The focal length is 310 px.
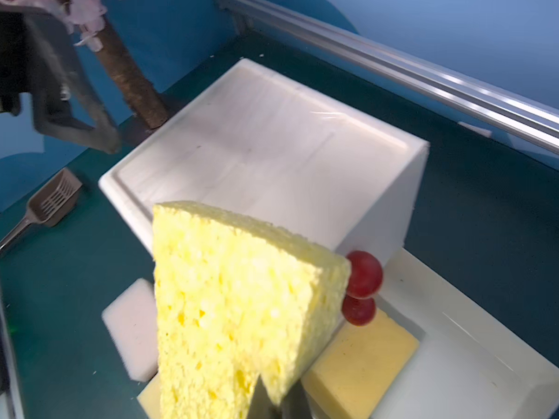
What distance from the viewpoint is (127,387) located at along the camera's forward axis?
400mm

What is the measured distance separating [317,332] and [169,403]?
0.246 ft

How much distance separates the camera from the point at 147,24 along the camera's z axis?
26.83 inches

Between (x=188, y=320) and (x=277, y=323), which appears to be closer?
(x=277, y=323)

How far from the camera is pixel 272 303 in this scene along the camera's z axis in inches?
3.12

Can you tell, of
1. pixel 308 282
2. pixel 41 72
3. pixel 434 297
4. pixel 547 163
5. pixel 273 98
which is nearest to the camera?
pixel 308 282

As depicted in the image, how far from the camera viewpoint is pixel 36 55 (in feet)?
0.577

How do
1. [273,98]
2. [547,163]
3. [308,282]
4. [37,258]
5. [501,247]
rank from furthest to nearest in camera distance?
1. [37,258]
2. [547,163]
3. [501,247]
4. [273,98]
5. [308,282]

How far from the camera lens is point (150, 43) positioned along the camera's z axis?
2.321 ft

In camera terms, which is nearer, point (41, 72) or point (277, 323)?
point (277, 323)

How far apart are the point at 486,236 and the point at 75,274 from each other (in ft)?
2.068

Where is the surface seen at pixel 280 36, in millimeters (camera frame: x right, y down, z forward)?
(1, -374, 735)

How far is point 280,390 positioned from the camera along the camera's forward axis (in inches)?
3.14

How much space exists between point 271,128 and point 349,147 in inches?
2.79

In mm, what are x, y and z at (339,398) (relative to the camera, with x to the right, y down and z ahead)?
(63, 185, 326)

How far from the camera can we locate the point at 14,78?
0.580 feet

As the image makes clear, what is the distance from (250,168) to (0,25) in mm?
163

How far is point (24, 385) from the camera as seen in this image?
43.2 centimetres

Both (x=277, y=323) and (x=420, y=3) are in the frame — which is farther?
(x=420, y=3)

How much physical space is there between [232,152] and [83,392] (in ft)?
1.260

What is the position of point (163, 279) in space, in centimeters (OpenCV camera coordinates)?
(-4.1, 2.3, 10.8)

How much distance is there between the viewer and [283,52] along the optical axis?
0.731 m

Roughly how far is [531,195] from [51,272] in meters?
0.755
